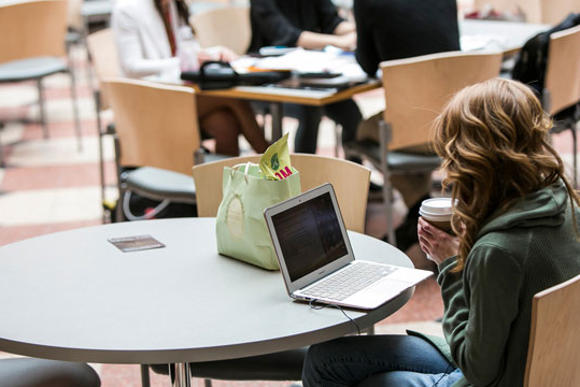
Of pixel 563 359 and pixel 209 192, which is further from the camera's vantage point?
pixel 209 192

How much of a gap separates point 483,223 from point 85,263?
1042 millimetres

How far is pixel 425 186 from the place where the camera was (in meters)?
6.58

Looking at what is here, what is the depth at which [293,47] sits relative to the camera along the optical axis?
7297 mm

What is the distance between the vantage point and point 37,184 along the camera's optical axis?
857cm

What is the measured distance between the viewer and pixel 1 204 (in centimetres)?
800

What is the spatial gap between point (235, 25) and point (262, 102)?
1156 millimetres

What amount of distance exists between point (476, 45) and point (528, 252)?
157 inches

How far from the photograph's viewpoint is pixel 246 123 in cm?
666

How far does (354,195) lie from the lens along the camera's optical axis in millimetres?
4038

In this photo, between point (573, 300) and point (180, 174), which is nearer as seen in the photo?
point (573, 300)

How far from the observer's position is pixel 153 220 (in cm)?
389

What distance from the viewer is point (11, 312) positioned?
2.95m

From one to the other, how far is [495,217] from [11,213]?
5.37 metres

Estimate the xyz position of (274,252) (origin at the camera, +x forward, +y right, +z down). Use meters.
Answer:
(3.16, -0.03, 0.12)

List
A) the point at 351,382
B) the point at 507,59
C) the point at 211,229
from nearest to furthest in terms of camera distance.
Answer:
1. the point at 351,382
2. the point at 211,229
3. the point at 507,59

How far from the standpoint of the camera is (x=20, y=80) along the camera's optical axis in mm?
9019

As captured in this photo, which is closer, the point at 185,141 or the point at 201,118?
the point at 185,141

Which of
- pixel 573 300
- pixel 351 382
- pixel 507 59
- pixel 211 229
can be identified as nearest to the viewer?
pixel 573 300

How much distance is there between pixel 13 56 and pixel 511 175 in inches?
261

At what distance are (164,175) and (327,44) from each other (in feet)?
5.23

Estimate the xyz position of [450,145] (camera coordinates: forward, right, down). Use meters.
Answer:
(2.72, 0.29, -0.09)

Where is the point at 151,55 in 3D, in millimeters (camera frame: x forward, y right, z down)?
(6966, -639, -637)
